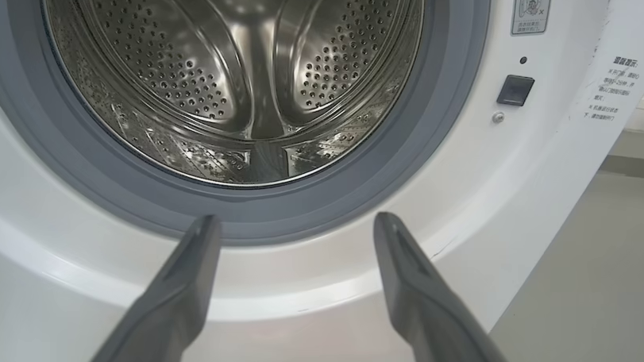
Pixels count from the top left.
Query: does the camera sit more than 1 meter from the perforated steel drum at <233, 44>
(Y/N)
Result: N.
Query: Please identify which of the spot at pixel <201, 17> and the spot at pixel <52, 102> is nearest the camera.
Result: The spot at pixel <52, 102>.
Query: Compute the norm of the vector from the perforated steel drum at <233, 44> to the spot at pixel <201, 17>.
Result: About 0.064 meters.
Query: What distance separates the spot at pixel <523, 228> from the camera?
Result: About 0.370 meters.
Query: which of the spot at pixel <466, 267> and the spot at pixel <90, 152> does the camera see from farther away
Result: The spot at pixel <466, 267>.
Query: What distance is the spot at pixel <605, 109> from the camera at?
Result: About 0.310 meters.
